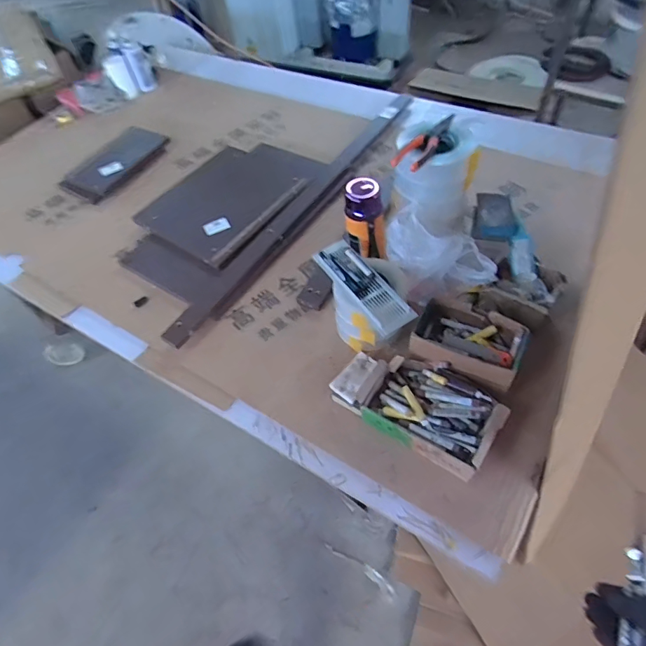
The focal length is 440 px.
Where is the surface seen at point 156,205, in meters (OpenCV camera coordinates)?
(-0.459, -0.323, 1.219)

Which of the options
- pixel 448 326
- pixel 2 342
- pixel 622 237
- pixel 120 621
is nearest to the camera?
pixel 622 237

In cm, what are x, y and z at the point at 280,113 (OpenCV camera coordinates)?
(-15.6, -77.2, 162.6)

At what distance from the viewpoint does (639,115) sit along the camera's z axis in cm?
57.3

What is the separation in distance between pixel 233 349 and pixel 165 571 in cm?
76.0

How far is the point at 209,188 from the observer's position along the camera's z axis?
1.221 m

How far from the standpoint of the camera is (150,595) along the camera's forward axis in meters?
1.228

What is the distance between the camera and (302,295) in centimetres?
102.7

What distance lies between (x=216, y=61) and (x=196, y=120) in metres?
0.376

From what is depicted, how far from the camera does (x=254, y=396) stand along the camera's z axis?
0.889m

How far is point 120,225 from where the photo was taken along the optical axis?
3.932 feet

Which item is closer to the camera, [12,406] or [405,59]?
[12,406]

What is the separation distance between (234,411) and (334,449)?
0.699ft

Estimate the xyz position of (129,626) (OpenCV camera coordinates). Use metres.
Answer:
(-0.521, 0.820, 1.193)

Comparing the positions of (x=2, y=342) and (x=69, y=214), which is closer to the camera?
(x=69, y=214)

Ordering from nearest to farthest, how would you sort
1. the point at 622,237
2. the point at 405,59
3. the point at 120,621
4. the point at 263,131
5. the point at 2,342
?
the point at 622,237 < the point at 120,621 < the point at 263,131 < the point at 2,342 < the point at 405,59

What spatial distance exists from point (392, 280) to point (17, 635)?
1382 mm

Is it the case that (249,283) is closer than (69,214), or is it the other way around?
(249,283)

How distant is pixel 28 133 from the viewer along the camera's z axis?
1720 millimetres

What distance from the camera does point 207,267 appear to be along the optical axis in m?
1.077

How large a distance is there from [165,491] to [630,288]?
52.57 inches

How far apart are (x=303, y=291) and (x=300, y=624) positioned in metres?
0.885

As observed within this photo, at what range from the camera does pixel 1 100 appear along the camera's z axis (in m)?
1.822
